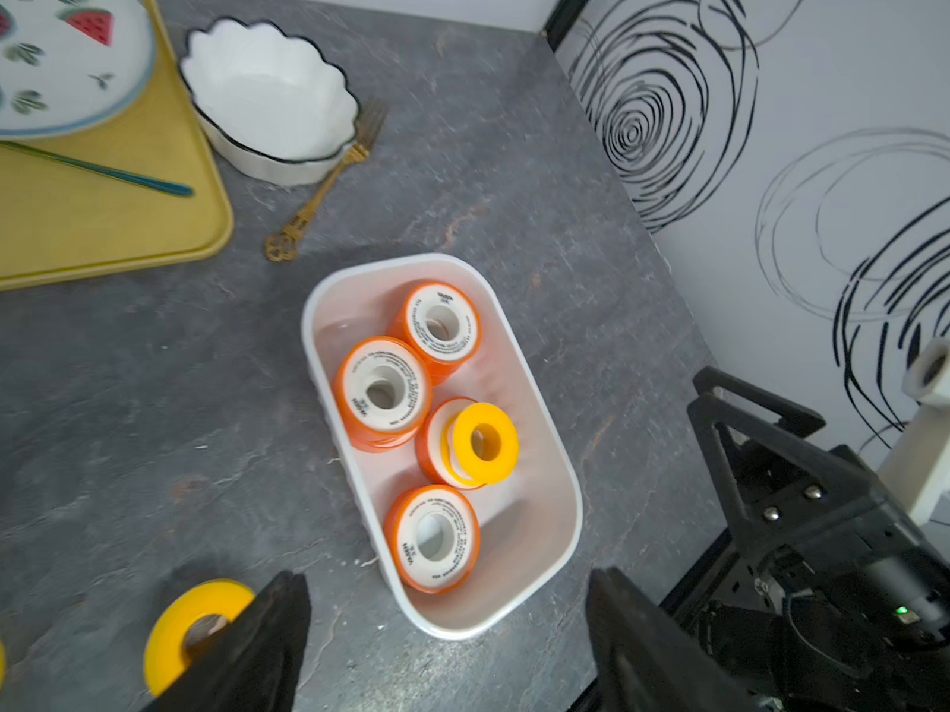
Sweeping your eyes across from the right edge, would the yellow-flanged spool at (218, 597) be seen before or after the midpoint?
After.
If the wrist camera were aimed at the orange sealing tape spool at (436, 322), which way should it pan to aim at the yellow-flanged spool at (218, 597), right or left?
Left.
